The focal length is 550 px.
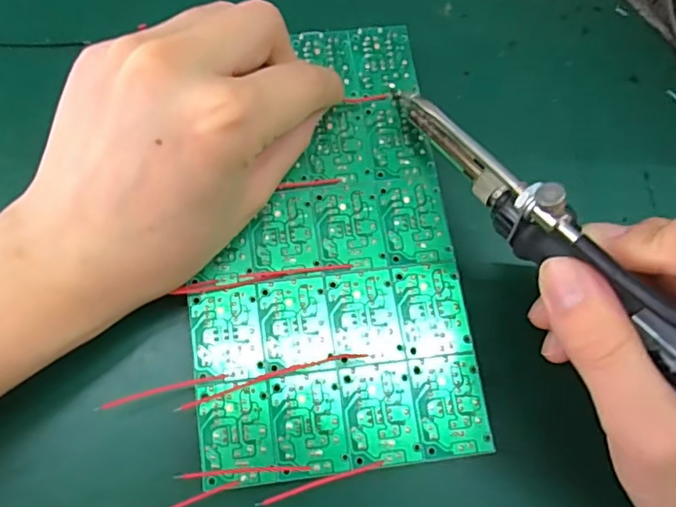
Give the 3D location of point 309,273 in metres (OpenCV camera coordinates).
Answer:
(-0.012, 0.008, 0.206)

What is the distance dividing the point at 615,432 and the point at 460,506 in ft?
0.226

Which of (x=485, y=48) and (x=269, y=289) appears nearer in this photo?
(x=269, y=289)

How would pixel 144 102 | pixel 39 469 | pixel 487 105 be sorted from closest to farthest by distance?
pixel 144 102
pixel 39 469
pixel 487 105

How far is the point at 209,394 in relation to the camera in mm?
189

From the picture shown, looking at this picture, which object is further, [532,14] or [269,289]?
[532,14]

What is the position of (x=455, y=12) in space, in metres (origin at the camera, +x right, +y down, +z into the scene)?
(0.053, -0.113, 0.263)

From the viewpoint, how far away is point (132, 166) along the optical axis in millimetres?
150

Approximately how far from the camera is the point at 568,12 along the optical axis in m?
0.272

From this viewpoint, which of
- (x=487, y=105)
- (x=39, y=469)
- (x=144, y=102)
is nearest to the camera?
(x=144, y=102)

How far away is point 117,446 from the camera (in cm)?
19.8

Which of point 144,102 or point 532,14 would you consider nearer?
point 144,102

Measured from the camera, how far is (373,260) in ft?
0.693

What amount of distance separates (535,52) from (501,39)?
0.66 inches

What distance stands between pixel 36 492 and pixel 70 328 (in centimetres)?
7.4

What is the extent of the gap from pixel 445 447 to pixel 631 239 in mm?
91

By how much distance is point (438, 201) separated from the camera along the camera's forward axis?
0.221 metres

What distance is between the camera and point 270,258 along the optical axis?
0.674 ft

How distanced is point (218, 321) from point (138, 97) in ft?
0.284

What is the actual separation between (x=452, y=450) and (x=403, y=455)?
18 millimetres

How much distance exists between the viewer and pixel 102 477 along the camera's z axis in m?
0.195

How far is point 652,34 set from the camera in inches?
10.74

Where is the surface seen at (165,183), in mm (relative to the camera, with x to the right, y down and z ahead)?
(-49, -20, 150)
